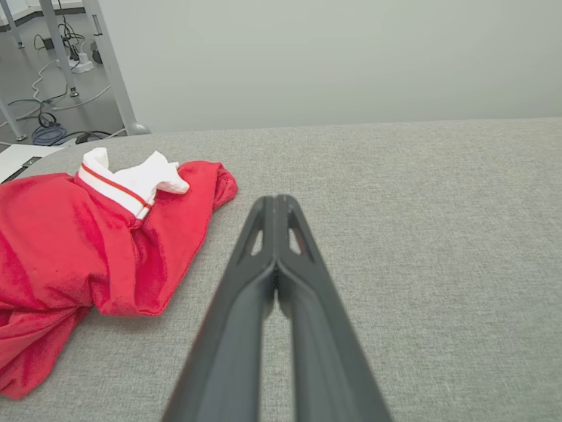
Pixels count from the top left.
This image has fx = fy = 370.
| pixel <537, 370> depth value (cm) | 21.9 |
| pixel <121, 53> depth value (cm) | 62.5 |
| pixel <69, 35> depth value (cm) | 195.7 |
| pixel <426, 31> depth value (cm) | 58.3 |
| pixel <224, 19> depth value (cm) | 57.9 |
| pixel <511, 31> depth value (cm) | 57.8 |
